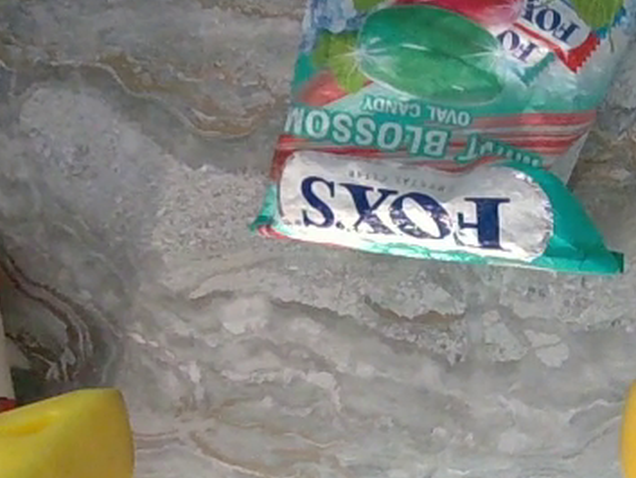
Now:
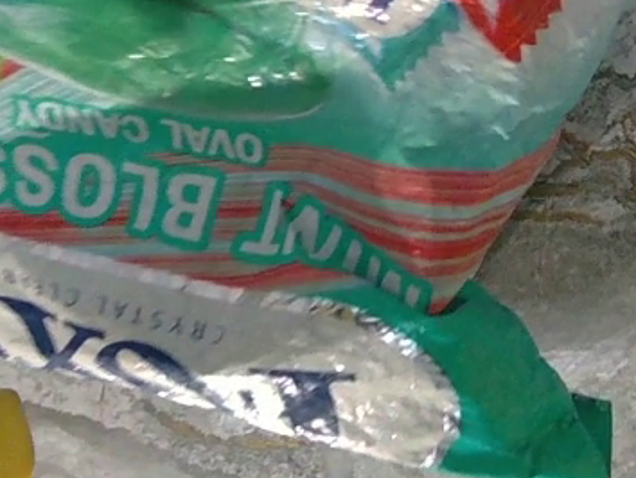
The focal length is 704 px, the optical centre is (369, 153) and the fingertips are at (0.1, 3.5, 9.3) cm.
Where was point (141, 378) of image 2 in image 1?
[408, 214]
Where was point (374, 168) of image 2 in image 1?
[520, 115]
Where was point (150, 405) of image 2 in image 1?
[368, 298]
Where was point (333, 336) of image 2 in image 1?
[501, 181]
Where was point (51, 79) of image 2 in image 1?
[384, 88]
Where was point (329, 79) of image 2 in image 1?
[502, 85]
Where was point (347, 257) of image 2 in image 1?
[506, 154]
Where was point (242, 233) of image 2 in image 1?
[459, 153]
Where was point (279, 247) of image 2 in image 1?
[476, 155]
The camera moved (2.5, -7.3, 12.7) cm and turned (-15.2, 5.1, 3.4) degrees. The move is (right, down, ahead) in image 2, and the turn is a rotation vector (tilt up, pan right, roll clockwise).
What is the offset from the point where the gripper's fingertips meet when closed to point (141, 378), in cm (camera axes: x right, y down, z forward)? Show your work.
Match in image 1: (408, 214)
Lens distortion: small
Without the rotation = (408, 214) rotated by (15.2, -5.1, -3.4) degrees = (343, 25)
Shift in y = 25 − 378 = -353 px
Pixels from centre = 25 − 153 = -128 px
Depth = (focal length × move down − pixels from centre × move ahead) ÷ shift = (704 × (-7.3) − (-128) × 12.7) ÷ (-353) = (-5139.2 − (-1625.6)) ÷ (-353) = -3513.6 ÷ (-353) = 10.0 cm
Right of the camera = (x − centre x) × depth ÷ focal length = (141 − 369) × 10.0 ÷ 704 = -3.2 cm
Down from the camera = (y − centre y) × depth ÷ focal length = (378 − 153) × 10.0 ÷ 704 = 3.2 cm
Offset = (right, down, depth) − fingertips = (-3.2, 3.2, 10.0) − (0.1, 3.5, 9.3) = (-3.3, -0.3, 0.7) cm
Would the fingertips close on that exact spot? maybe
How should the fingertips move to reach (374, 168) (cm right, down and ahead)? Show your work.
Match in image 1: (520, 115)
Lens distortion: small
Without the rotation = (520, 115) rotated by (15.2, -5.1, -3.4) degrees = (453, -85)
Shift in y = -85 − 168 = -253 px
Pixels from centre = -85 − 153 = -238 px
Depth = (focal length × move down − pixels from centre × move ahead) ÷ shift = (704 × (-7.3) − (-238) × 12.7) ÷ (-253) = (-5139.2 − (-3022.6)) ÷ (-253) = -2116.6 ÷ (-253) = 8.4 cm
Right of the camera = (x − centre x) × depth ÷ focal length = (374 − 369) × 8.4 ÷ 704 = 0.1 cm
Down from the camera = (y − centre y) × depth ÷ focal length = (168 − 153) × 8.4 ÷ 704 = 0.2 cm
Offset = (right, down, depth) − fingertips = (0.1, 0.2, 8.4) − (0.1, 3.5, 9.3) = (0.0, -3.3, -0.9) cm
Would the fingertips close on that exact spot? no
